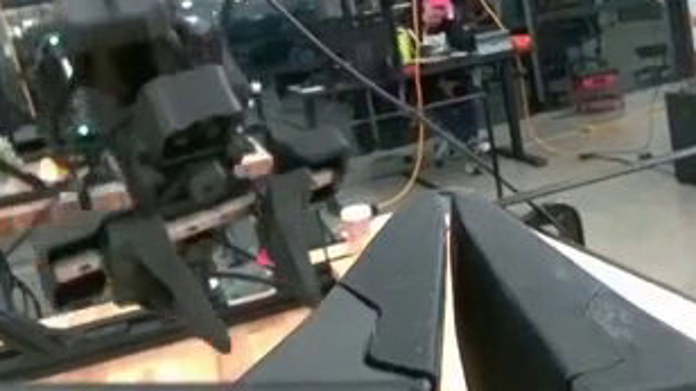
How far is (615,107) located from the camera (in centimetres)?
486.4

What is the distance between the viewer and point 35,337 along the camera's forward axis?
74.9 cm

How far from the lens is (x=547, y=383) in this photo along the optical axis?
6.7cm

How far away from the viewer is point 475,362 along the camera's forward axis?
0.091m

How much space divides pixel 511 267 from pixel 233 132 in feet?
1.168

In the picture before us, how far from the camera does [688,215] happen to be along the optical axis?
3052 mm

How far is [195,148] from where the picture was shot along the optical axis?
16.58 inches

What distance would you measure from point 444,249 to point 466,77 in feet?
12.943

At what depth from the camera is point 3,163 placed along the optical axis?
1.936 meters

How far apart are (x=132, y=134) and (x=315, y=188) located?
11.2cm

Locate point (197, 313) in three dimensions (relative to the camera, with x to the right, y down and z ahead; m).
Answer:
(-0.076, 0.059, 0.392)

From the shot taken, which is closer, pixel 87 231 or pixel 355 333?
pixel 355 333

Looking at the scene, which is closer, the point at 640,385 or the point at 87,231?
the point at 640,385

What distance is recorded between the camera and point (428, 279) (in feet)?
0.257

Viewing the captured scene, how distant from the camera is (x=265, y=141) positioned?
1.466ft

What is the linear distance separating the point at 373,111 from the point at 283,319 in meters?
3.712

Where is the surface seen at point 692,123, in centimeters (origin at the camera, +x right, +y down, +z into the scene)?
(161.9, -33.7, 336.1)

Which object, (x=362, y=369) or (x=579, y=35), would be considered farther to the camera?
(x=579, y=35)

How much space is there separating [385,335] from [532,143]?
4.569 metres

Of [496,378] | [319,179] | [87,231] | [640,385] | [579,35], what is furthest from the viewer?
[579,35]

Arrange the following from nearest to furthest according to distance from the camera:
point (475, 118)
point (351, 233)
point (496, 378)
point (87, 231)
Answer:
point (496, 378)
point (87, 231)
point (351, 233)
point (475, 118)

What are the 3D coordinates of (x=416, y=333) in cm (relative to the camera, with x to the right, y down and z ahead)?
(0.6, 1.2, 6.7)

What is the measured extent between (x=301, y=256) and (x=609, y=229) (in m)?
2.912
